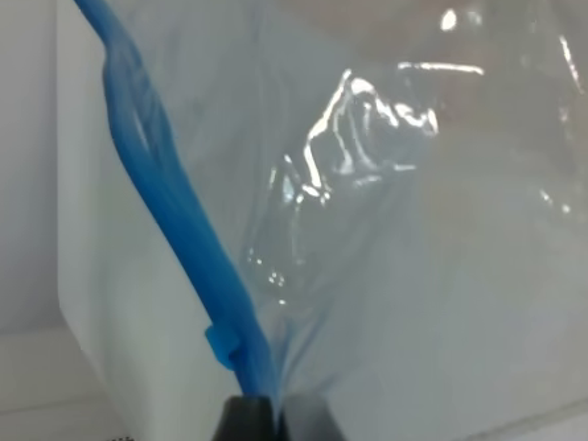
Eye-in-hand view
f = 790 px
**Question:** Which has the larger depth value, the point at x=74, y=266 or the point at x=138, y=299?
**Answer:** The point at x=74, y=266.

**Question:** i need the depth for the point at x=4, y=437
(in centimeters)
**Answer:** 141.8 cm.

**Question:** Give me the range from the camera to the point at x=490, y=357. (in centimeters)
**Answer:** 27.0 cm.

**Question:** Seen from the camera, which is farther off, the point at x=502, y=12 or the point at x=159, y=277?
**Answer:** The point at x=159, y=277.

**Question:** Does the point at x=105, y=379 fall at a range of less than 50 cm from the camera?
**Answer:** No.

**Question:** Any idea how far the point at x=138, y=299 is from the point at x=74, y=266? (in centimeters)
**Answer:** 18.2 cm.

